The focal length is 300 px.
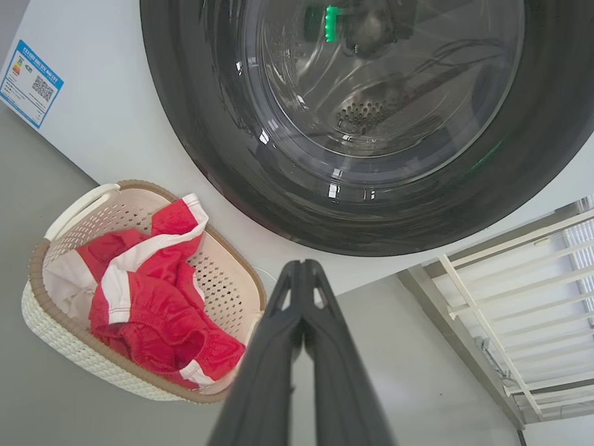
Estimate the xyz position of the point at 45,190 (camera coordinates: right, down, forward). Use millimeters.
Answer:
(-378, -49, 456)

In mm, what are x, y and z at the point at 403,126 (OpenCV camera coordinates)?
(153, -139, 427)

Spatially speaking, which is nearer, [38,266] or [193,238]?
[38,266]

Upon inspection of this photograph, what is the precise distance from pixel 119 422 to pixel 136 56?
0.491 meters

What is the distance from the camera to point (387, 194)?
0.448m

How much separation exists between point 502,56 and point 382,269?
332 millimetres

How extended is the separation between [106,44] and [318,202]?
13.20 inches

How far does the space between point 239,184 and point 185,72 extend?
159 millimetres

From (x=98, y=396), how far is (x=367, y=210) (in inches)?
18.36

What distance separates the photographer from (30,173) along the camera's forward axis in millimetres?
448

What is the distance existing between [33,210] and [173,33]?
320 millimetres

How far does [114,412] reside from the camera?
414mm

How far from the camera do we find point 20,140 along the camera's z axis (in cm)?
45.3

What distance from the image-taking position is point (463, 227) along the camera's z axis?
15.56 inches

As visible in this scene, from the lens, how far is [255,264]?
0.566 meters

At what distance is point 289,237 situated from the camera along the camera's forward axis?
474 mm

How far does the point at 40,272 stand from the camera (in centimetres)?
33.2

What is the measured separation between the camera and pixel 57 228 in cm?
33.1

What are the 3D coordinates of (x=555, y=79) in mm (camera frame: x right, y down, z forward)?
(286, -159, 310)
